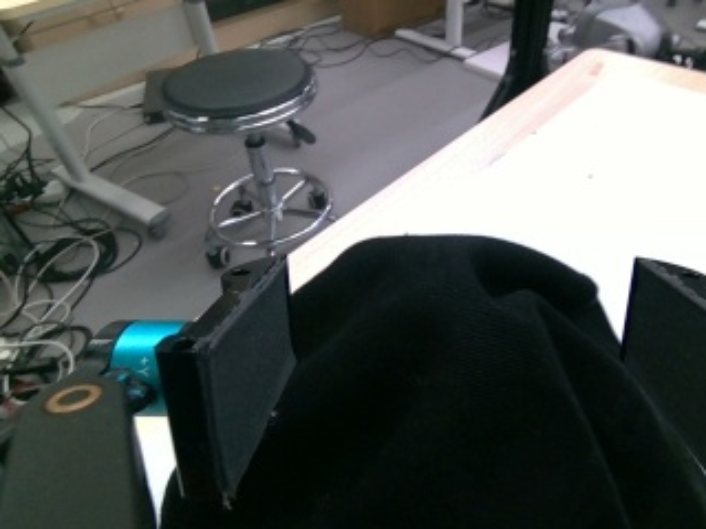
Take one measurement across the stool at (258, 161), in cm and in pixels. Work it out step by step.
Real span ≈ 47.2 cm
Edges: (228, 52), (282, 243)
Span in the image = sqrt((282 - 228)^2 + (243 - 52)^2) = 198 px
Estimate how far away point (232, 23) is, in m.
2.308
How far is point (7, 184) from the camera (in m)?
1.488
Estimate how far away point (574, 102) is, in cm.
54.0
